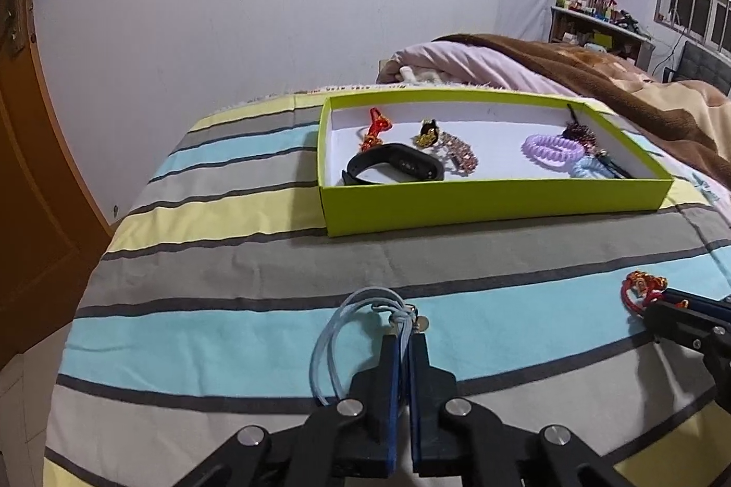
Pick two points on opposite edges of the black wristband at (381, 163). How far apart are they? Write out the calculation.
Actual size: about 6.1 cm
Edge pixels: (347, 165), (438, 160)
Size in pixels = sqrt((438 - 347)^2 + (165 - 160)^2) = 91 px
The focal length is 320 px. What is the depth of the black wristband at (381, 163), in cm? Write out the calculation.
Depth = focal length * actual size / size in pixels = 320 * 6.1 / 91 = 21.5 cm
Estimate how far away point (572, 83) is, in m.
0.525
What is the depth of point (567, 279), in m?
0.163
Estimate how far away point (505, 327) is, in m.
0.144
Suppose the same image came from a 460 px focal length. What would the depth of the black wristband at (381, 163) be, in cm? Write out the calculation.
Depth = focal length * actual size / size in pixels = 460 * 6.1 / 91 = 30.8 cm
